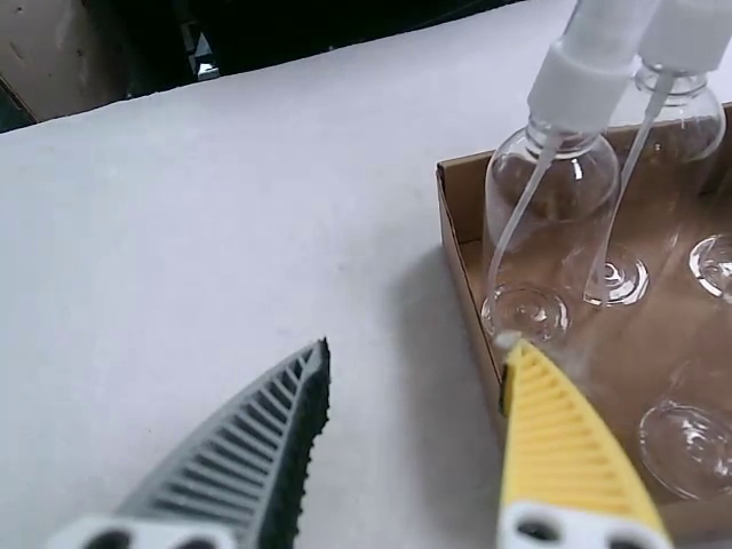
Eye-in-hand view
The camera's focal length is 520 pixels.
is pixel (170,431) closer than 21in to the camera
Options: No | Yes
Yes
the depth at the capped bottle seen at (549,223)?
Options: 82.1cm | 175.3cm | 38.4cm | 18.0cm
18.0cm
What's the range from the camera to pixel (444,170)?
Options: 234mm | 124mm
234mm
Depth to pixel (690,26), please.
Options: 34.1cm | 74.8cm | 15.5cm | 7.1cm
15.5cm
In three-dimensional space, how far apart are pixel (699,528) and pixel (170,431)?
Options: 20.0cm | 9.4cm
20.0cm
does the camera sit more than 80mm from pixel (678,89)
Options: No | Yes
Yes
